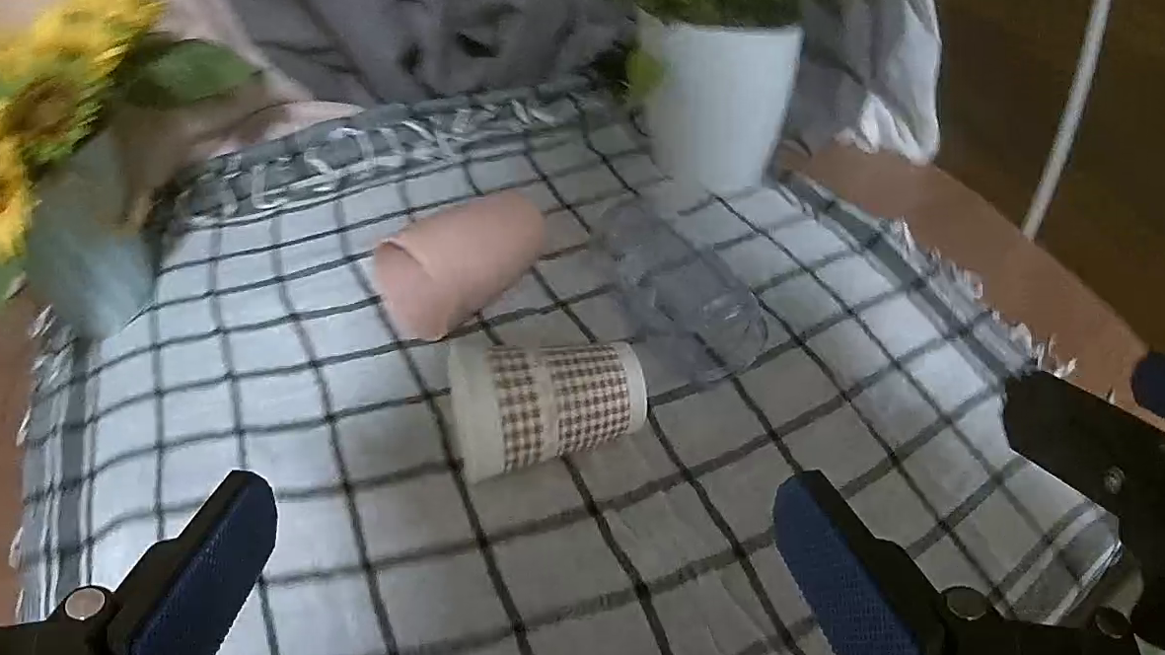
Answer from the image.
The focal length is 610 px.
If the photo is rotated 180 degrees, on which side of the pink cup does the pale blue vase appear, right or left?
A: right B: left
A
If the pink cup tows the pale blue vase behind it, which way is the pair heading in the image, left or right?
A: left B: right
B
